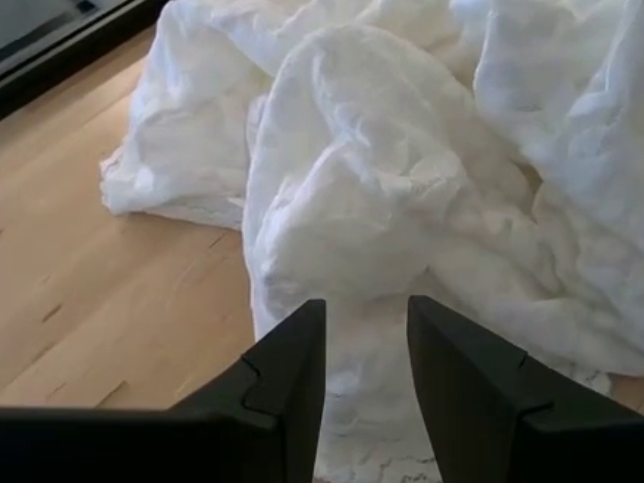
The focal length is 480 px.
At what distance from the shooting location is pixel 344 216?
7.08 inches

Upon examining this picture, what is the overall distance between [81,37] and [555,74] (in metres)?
0.347

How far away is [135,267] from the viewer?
278 mm

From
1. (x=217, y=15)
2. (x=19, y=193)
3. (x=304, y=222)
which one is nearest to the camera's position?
(x=304, y=222)

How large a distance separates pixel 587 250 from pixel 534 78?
0.074 m

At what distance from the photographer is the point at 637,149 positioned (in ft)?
0.573

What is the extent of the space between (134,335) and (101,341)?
0.058 feet

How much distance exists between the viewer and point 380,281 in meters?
0.193

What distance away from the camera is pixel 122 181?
0.280 metres

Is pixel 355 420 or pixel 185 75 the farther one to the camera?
pixel 185 75

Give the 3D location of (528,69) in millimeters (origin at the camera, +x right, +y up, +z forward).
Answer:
(77, 64, 176)

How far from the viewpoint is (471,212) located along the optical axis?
0.648 ft

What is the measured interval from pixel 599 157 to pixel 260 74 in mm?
165

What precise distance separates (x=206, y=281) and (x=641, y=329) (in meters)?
0.214

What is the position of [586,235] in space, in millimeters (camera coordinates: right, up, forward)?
(108, 2, 195)

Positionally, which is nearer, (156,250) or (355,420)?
(355,420)

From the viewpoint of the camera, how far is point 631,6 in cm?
16.4

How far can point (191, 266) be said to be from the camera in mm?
276

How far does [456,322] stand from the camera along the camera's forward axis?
9.0 cm

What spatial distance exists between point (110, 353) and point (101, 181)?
0.383 ft

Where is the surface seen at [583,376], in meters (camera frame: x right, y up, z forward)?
(0.122, -0.063, 0.223)

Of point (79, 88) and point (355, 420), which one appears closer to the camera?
point (355, 420)

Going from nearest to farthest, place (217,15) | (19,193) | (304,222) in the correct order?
1. (304,222)
2. (217,15)
3. (19,193)
